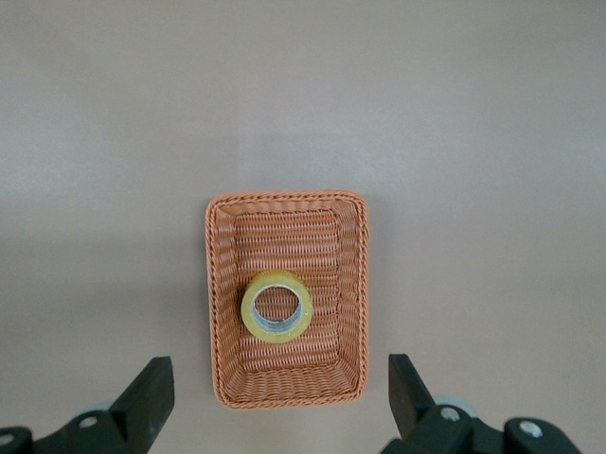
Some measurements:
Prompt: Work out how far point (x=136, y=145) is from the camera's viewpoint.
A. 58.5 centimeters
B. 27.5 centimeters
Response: A. 58.5 centimeters

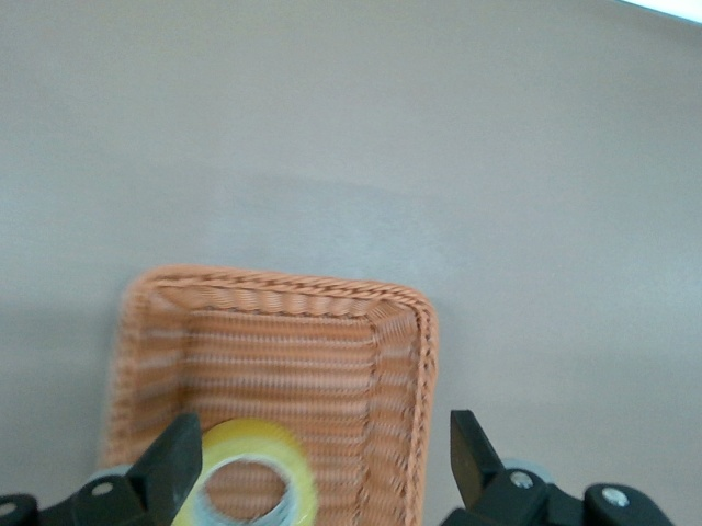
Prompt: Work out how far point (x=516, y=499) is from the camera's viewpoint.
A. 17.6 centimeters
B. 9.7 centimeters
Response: B. 9.7 centimeters

